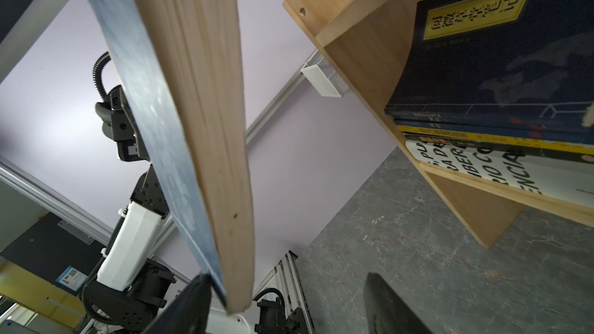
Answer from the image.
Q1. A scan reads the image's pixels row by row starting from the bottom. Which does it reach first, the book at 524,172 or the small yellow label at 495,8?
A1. the book

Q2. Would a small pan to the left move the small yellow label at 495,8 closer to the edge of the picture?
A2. yes

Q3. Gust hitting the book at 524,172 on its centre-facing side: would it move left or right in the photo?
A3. right

